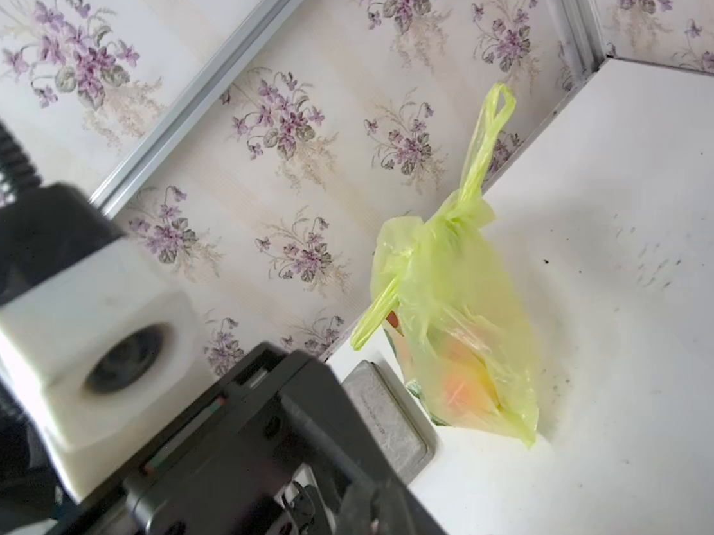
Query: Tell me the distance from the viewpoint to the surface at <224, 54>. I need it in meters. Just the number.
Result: 0.495
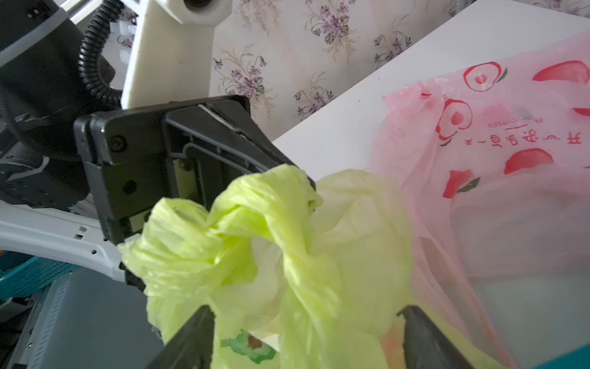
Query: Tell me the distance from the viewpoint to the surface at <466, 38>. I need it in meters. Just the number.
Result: 0.525
